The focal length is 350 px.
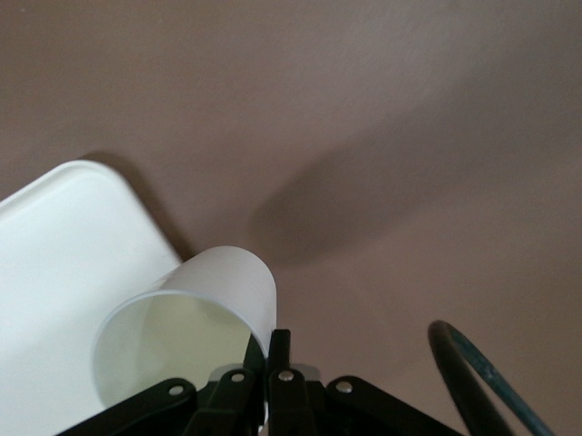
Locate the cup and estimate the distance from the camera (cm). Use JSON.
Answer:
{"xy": [196, 319], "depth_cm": 20.8}

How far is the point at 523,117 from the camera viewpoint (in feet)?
0.805

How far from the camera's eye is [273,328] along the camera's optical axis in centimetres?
16.3

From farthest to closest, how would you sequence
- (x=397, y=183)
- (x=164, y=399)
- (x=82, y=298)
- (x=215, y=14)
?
(x=82, y=298)
(x=397, y=183)
(x=215, y=14)
(x=164, y=399)

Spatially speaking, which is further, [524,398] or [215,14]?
[524,398]

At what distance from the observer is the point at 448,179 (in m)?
0.257

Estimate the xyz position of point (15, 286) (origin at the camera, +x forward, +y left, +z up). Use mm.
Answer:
(275, 219, -53)

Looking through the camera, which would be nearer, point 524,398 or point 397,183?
point 397,183

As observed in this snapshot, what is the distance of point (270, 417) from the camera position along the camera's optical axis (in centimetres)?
9.1

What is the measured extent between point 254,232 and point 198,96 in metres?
0.104

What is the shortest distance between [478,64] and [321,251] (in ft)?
0.557

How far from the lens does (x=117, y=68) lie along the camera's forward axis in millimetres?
237

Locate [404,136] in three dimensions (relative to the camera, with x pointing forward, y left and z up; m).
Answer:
(0.249, -0.079, 0.059)

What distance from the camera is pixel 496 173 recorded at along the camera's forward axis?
256 mm

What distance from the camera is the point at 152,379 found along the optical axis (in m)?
0.161

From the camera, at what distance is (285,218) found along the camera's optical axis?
265mm

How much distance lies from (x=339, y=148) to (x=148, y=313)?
0.534 ft

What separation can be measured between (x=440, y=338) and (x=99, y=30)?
10.99 inches

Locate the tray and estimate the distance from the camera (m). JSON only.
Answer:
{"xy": [65, 263], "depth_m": 0.270}
